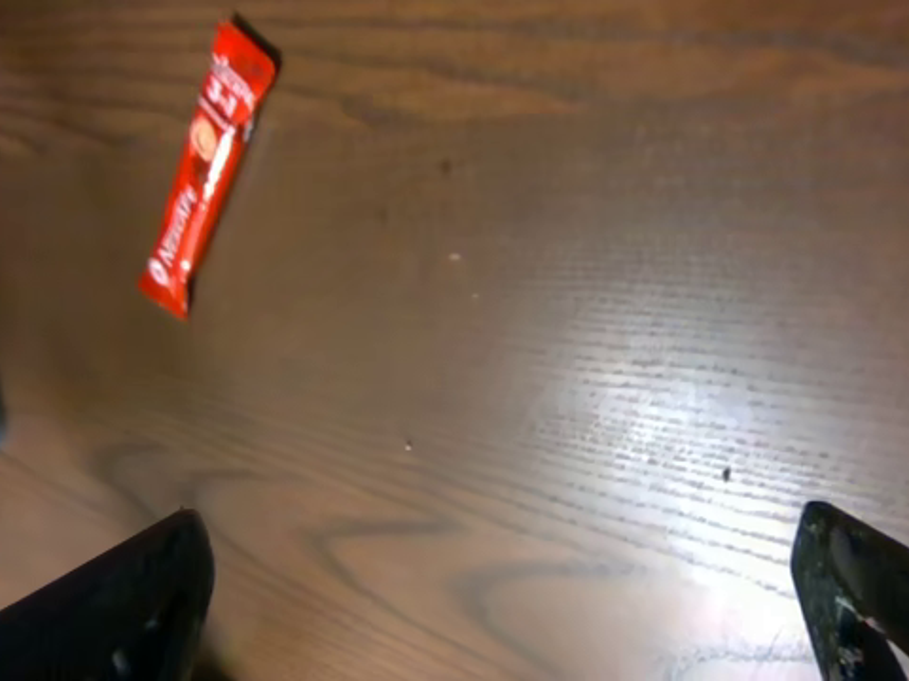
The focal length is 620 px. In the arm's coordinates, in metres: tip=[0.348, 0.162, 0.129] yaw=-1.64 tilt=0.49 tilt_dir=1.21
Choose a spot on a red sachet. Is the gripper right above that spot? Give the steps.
Red sachet: at (239, 78)
Where the gripper would land: (676, 335)
Error right in the picture ≈ -0.190 m
Error up in the picture ≈ 0.092 m
Picture right, in the arm's axes = (cos(yaw), sin(yaw)) = (cos(-1.64), sin(-1.64)) = (-0.069, -0.998)
Picture up, in the arm's axes = (-sin(yaw), cos(yaw)) = (0.998, -0.069)
Move = error right × picture right + error up × picture up = -0.190 × (-0.069, -0.998) + 0.092 × (0.998, -0.069) = (0.105, 0.183) m
New position = tip + move = (0.348, 0.162) + (0.105, 0.183) = (0.453, 0.345) m
Distance to move = √(0.105² + 0.183²) = 0.211 m
Lined up (within 0.02 m)? 0.211 ≥ 0.02, so no
